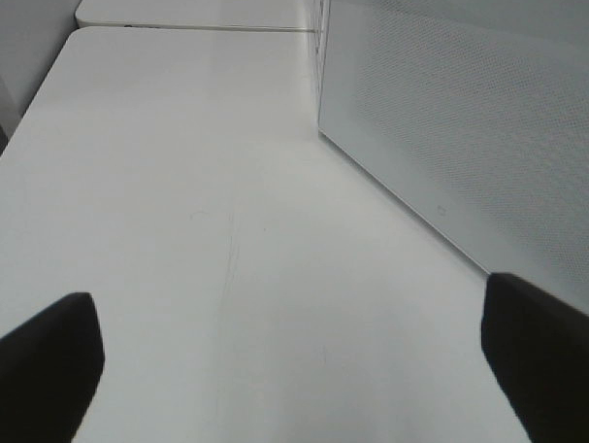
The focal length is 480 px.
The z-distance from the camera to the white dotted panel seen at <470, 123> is 36.3 centimeters.
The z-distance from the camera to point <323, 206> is 47.7 centimeters.
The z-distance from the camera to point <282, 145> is 53.3 centimeters.
